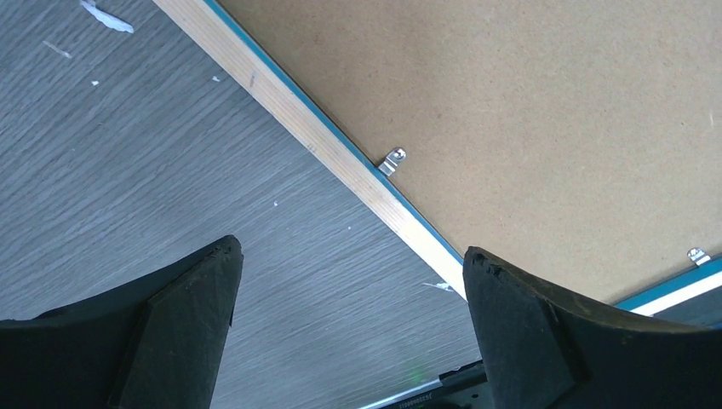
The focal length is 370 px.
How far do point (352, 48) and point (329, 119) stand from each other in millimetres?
33

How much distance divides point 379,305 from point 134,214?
0.550 feet

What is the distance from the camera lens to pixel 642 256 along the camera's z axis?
236 mm

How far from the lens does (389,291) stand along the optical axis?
25.7 centimetres

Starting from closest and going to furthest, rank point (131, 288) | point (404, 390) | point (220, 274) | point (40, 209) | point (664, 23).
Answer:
point (131, 288) < point (220, 274) < point (664, 23) < point (40, 209) < point (404, 390)

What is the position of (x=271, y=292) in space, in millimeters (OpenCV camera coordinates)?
(-62, 60, 253)

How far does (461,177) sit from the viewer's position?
20.1cm

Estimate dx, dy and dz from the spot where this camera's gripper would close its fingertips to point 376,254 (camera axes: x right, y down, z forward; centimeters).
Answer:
(1.3, 1.3, 8.7)

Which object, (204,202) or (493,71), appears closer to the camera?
(493,71)

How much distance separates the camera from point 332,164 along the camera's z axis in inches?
7.03

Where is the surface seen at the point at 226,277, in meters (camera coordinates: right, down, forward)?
(-0.048, 0.026, 0.130)

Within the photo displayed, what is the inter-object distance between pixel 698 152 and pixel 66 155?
1.103ft

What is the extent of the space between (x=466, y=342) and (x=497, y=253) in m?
0.101

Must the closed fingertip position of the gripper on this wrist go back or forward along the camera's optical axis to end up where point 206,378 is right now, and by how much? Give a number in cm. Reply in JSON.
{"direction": "back", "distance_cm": 3.5}

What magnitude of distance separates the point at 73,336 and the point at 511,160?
0.190m

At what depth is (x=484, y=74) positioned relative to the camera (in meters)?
0.168

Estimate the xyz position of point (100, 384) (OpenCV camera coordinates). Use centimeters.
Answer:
(-4.8, 3.3, 6.7)

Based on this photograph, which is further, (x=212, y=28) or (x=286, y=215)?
(x=286, y=215)

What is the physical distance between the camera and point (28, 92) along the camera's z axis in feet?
0.559

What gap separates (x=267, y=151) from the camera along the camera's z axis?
0.192 metres

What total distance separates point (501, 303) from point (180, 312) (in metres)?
0.091

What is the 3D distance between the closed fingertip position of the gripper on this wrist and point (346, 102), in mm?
74

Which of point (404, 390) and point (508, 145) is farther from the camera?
point (404, 390)

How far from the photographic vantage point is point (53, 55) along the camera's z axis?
0.162 metres

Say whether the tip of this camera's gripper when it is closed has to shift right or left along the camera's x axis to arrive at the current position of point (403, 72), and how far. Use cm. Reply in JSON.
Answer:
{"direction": "right", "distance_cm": 2.3}

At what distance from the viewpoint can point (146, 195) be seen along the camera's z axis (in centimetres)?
20.5

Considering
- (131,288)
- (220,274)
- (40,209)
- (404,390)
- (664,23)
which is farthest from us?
(404,390)
